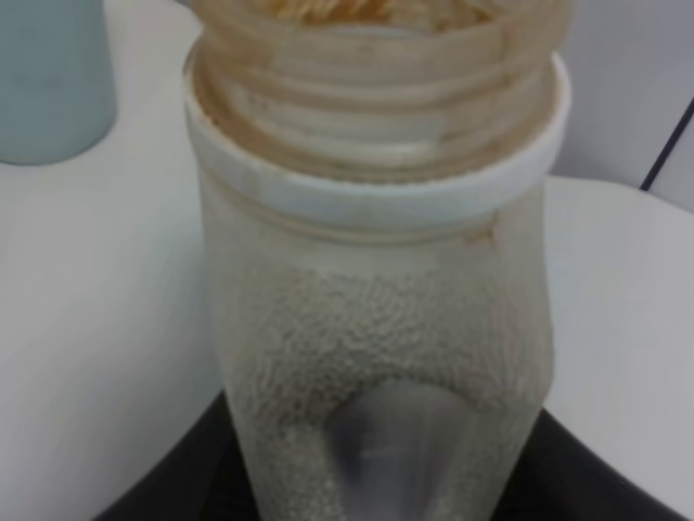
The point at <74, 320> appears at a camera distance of 21.1 centimeters.
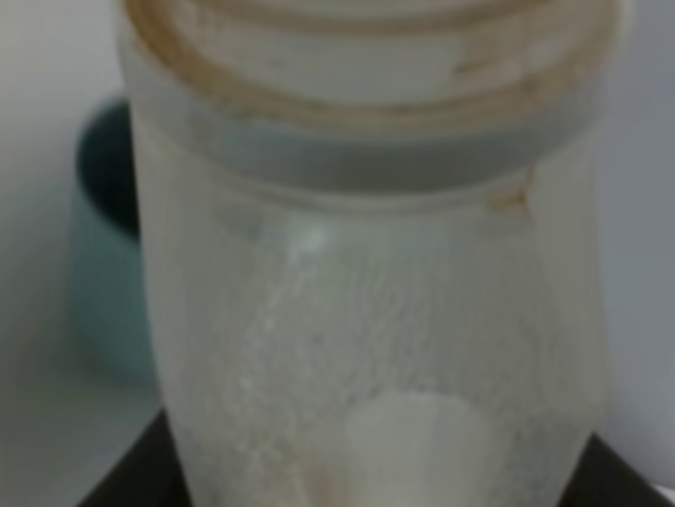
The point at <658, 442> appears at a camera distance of 39.7 centimeters.
